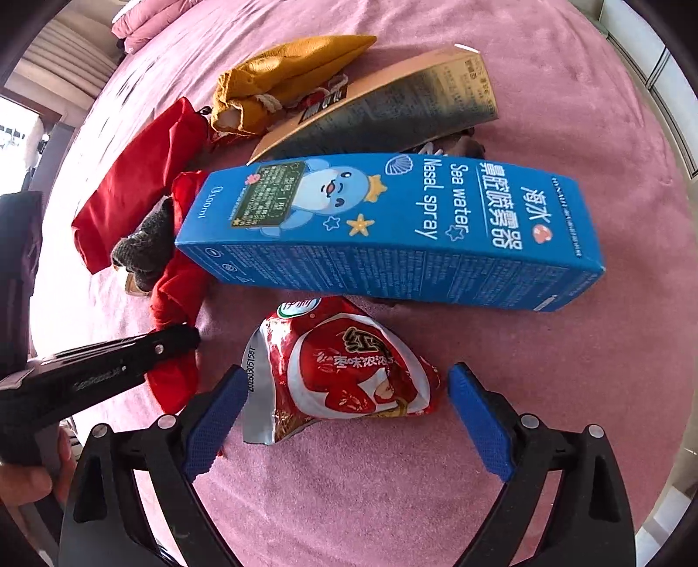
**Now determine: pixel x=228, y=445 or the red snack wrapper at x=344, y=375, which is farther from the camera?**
pixel x=228, y=445

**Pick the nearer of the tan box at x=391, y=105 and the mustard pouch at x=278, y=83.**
tan box

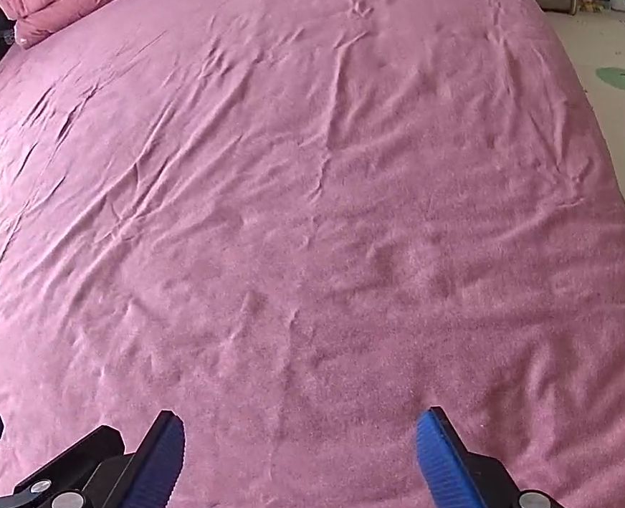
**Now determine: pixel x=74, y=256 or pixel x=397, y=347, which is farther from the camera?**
pixel x=74, y=256

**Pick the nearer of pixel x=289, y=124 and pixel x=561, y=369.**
pixel x=561, y=369

